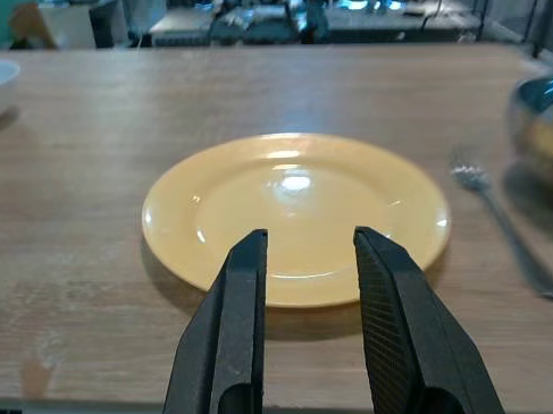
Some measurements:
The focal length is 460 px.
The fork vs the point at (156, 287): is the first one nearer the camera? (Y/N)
N.
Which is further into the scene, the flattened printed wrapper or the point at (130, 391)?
Can't see any flattened printed wrapper.
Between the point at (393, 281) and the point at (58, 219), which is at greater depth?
The point at (58, 219).
